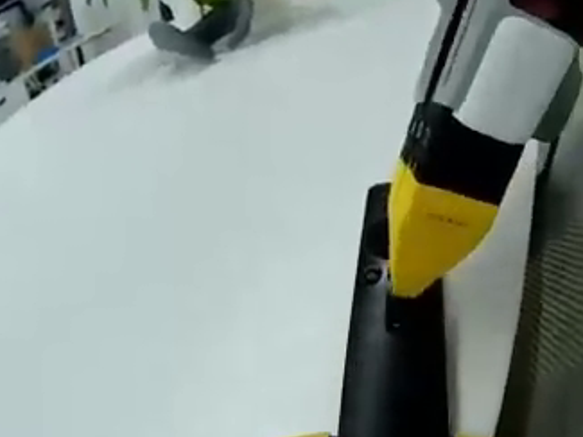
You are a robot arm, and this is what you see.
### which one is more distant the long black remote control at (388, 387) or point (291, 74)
point (291, 74)

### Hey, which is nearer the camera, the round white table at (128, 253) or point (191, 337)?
point (191, 337)

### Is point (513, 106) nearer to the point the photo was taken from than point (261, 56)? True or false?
true

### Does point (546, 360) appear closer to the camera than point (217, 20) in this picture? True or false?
true

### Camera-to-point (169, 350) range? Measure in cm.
17.2 centimetres

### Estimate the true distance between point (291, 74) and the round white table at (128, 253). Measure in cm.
27.3 centimetres

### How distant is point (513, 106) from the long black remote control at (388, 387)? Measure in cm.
9.1 centimetres

